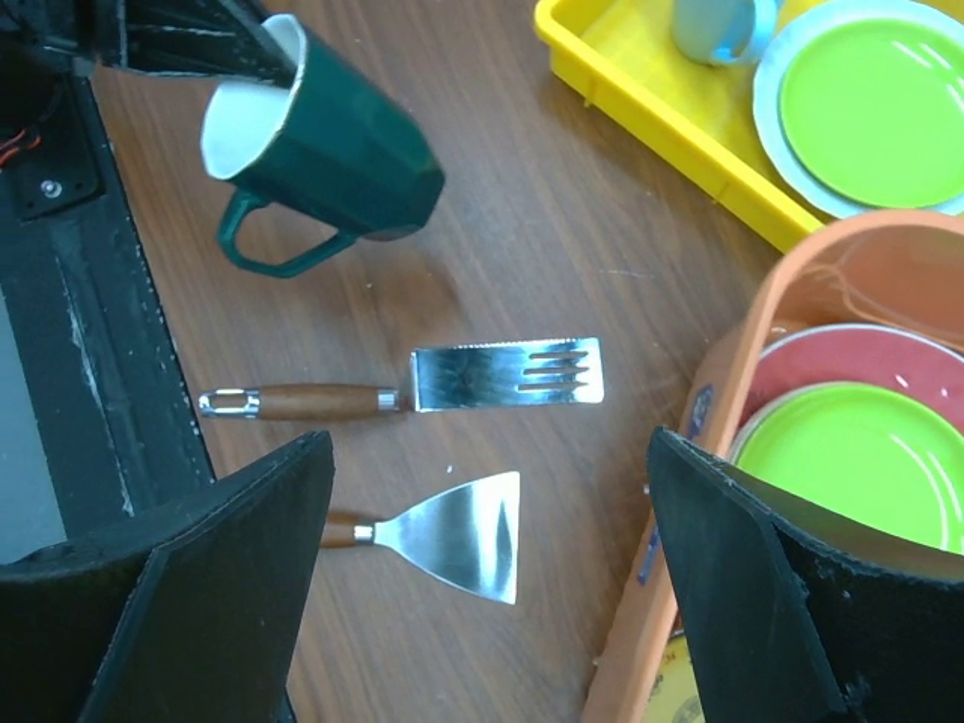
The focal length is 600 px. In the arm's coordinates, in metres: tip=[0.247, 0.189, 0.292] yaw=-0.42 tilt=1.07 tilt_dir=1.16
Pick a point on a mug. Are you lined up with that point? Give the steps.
Mug: pixel (323, 146)
Going straight down, the gripper lands at: (502, 472)
Offset right in the image ~ -0.081 m
Offset up in the image ~ 0.144 m
Image right, in the arm's axes = (cos(yaw), sin(yaw)) = (cos(-0.42), sin(-0.42)) = (0.913, -0.408)
Image up, in the arm's axes = (-sin(yaw), cos(yaw)) = (0.408, 0.913)
Move = offset right * image right + offset up * image up = -0.081 * (0.913, -0.408) + 0.144 * (0.408, 0.913) = (-0.015, 0.165) m
New position = tip + move = (0.247, 0.189) + (-0.015, 0.165) = (0.232, 0.354) m
Length of the move = sqrt((-0.015)**2 + 0.165**2) = 0.166 m
Lined up (within 0.02 m)? 0.166 >= 0.02, so no
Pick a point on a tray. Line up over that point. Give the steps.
Tray: pixel (671, 112)
Going straight down, the gripper lands at: (502, 472)
Offset right in the image ~ 0.116 m
Offset up in the image ~ 0.237 m
Image right, in the arm's axes = (cos(yaw), sin(yaw)) = (cos(-0.42), sin(-0.42)) = (0.913, -0.408)
Image up, in the arm's axes = (-sin(yaw), cos(yaw)) = (0.408, 0.913)
Move = offset right * image right + offset up * image up = 0.116 * (0.913, -0.408) + 0.237 * (0.408, 0.913) = (0.203, 0.169) m
New position = tip + move = (0.247, 0.189) + (0.203, 0.169) = (0.450, 0.358) m
Length of the move = sqrt(0.203**2 + 0.169**2) = 0.264 m
Lined up already (within 0.02 m)? 0.264 >= 0.02, so no
